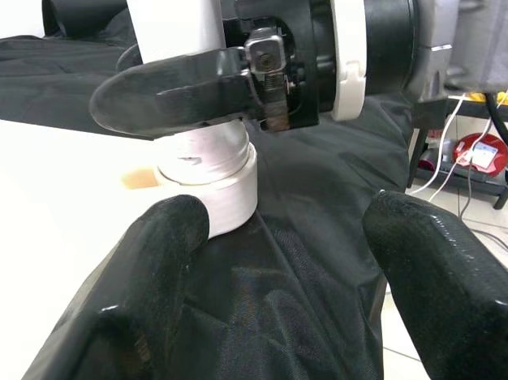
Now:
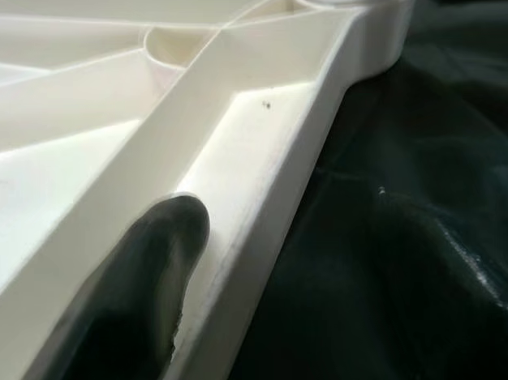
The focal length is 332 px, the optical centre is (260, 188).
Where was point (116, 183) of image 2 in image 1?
out of view
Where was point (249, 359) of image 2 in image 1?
out of view
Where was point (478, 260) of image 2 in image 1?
on the gripper
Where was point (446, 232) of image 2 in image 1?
on the gripper
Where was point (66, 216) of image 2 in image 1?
out of view
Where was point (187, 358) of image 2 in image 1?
out of view
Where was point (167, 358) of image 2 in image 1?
on the gripper
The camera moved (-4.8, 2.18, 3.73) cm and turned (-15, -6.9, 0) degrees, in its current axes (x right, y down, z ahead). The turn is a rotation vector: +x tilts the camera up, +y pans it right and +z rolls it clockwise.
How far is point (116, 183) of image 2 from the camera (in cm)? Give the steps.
In image 1: out of view, so can't triangulate
Depth: about 11.0 cm
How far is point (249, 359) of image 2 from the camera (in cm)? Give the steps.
In image 1: out of view, so can't triangulate
Depth: about 8.5 cm
